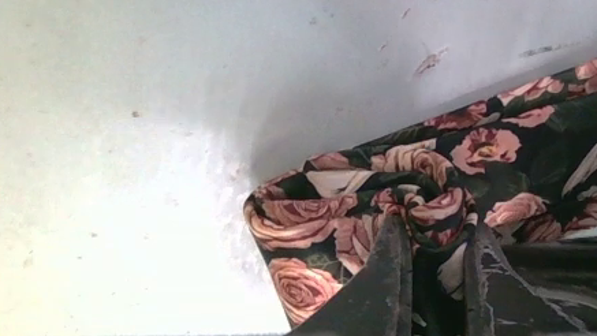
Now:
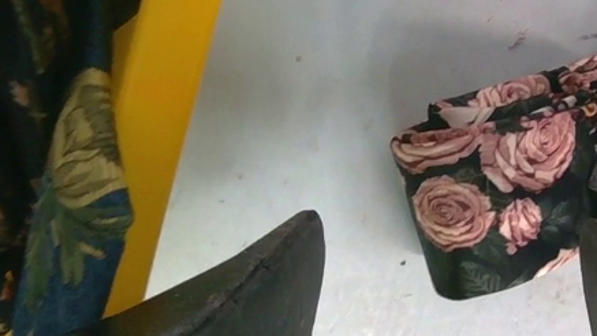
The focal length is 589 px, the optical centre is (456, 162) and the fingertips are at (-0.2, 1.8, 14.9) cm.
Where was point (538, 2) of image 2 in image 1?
[459, 13]
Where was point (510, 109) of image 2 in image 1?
[389, 180]
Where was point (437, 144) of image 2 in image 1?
[289, 225]
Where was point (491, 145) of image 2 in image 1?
[347, 230]
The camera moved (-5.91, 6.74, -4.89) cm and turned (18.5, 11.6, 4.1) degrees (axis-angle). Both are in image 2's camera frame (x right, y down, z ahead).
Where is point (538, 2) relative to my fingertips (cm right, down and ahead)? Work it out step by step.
Same point in image 1: (459, 13)
Lens distortion: small
Without the rotation = (459, 13) rotated by (-18.5, -11.6, -4.1) degrees = (335, 210)
Parallax in y = 210 - 2 = 208 px
Pixels from centre = 210 - 162 = 48 px
Depth = (focal length * move down - pixels from centre * move ahead) / parallax = (589 * 6.74 - 48 * (-4.89)) / 208 = (3969.86 - (-234.72)) / 208 = 4204.58 / 208 = 20.2 cm
Right of the camera = (x - centre x) * depth / focal length = (538 - 456) * 20.2 / 589 = 2.8 cm
Down from the camera = (y - centre y) * depth / focal length = (2 - 162) * 20.2 / 589 = -5.5 cm
Offset = (right, down, depth) - fingertips = (2.8, -5.5, 20.2) - (-0.2, 1.8, 14.9) = (3.0, -7.3, 5.3) cm
Between the fingers? no
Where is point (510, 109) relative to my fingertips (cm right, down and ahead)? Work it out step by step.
Same point in image 1: (389, 180)
Lens distortion: small
Without the rotation = (389, 180) rotated by (-18.5, -11.6, -4.1) degrees = (263, 396)
Parallax in y = 396 - 109 = 287 px
Pixels from centre = 396 - 162 = 234 px
Depth = (focal length * move down - pixels from centre * move ahead) / parallax = (589 * 6.74 - 234 * (-4.89)) / 287 = (3969.86 - (-1144.26)) / 287 = 5114.12 / 287 = 17.8 cm
Right of the camera = (x - centre x) * depth / focal length = (510 - 456) * 17.8 / 589 = 1.6 cm
Down from the camera = (y - centre y) * depth / focal length = (109 - 162) * 17.8 / 589 = -1.6 cm
Offset = (right, down, depth) - fingertips = (1.6, -1.6, 17.8) - (-0.2, 1.8, 14.9) = (1.8, -3.4, 2.9) cm
Between the fingers? no
